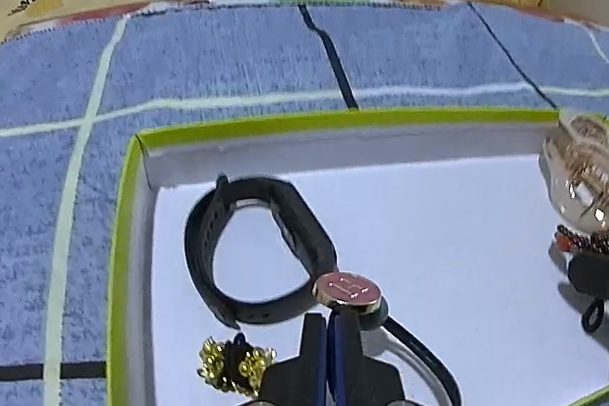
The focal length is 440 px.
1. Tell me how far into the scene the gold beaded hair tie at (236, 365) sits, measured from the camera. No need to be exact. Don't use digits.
Thirteen centimetres
